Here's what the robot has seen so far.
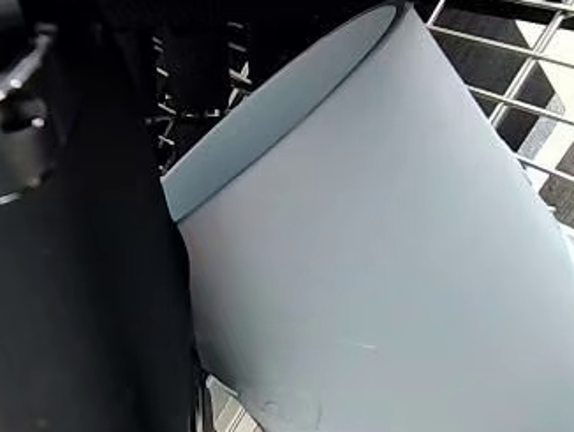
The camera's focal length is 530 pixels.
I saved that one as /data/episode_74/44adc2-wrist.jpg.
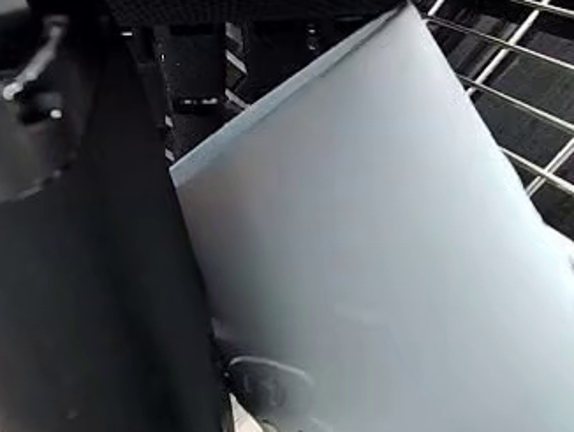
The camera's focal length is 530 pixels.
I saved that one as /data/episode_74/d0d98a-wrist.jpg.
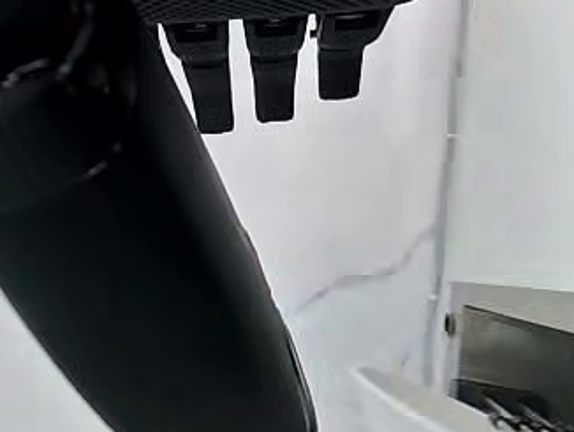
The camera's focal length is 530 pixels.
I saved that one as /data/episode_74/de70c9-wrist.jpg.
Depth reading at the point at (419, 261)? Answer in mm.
567mm.
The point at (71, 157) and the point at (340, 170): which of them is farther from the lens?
The point at (340, 170).
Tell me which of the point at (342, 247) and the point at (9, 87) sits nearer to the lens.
The point at (9, 87).
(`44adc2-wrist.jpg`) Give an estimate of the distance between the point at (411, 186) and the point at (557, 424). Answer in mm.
52mm.
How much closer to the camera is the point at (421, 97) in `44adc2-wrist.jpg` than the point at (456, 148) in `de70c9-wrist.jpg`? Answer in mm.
488mm.
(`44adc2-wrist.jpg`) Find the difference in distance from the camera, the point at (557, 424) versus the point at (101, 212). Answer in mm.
39mm.
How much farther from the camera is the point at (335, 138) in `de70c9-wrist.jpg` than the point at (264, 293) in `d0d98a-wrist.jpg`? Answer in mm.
491mm.
